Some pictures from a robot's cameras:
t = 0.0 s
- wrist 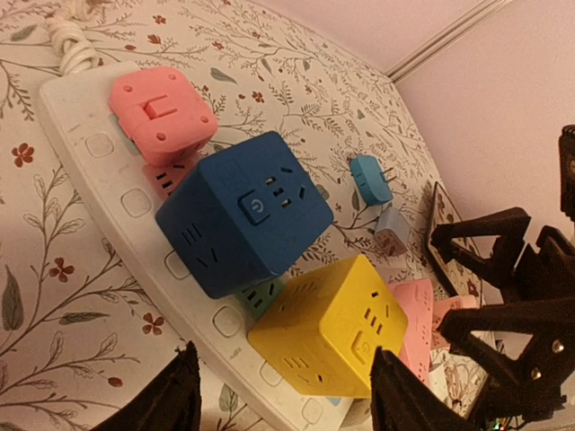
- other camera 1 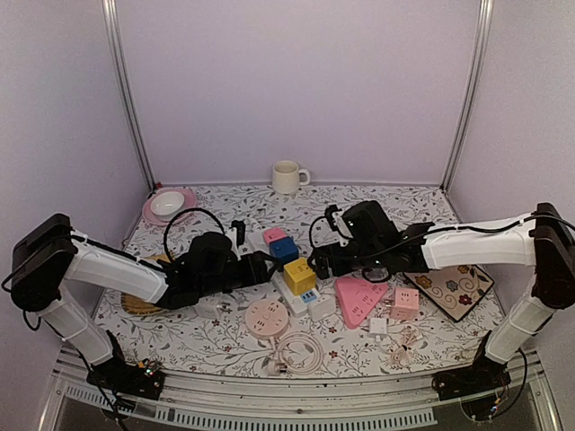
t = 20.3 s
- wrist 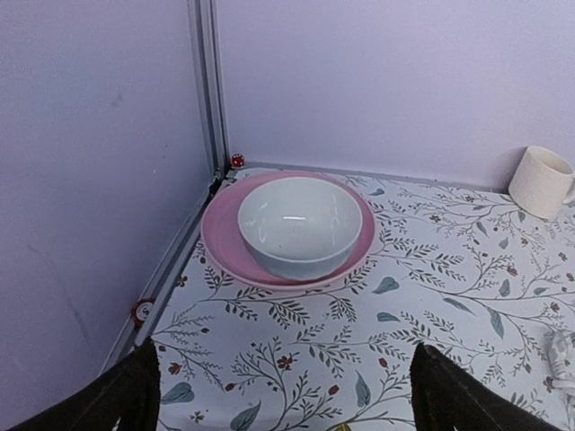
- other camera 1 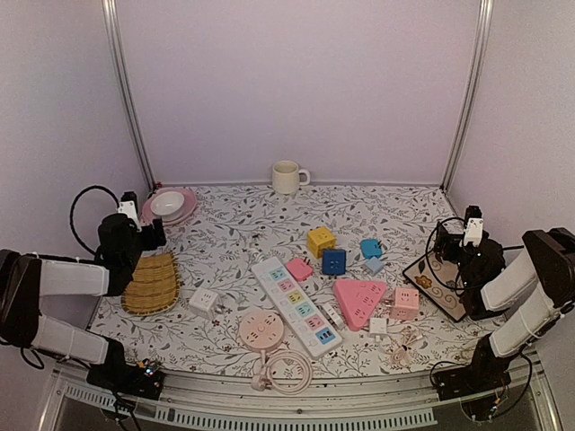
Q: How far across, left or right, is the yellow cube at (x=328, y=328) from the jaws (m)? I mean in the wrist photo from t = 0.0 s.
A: right: 0.02 m
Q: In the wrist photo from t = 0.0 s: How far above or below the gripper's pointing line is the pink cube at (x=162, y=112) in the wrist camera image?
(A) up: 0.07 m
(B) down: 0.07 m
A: A
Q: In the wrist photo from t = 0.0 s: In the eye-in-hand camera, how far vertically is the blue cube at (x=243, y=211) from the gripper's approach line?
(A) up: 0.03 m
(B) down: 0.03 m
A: A
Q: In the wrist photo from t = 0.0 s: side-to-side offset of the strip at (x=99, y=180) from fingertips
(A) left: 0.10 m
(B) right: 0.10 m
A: A
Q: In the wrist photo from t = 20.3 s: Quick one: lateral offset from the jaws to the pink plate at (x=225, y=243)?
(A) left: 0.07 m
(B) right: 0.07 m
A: A
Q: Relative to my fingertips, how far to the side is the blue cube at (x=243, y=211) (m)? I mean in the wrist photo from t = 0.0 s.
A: left: 0.02 m
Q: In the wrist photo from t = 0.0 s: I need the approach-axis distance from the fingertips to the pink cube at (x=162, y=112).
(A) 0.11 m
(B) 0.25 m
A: A
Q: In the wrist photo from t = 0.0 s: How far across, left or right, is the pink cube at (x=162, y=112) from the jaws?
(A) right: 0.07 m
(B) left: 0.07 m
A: B
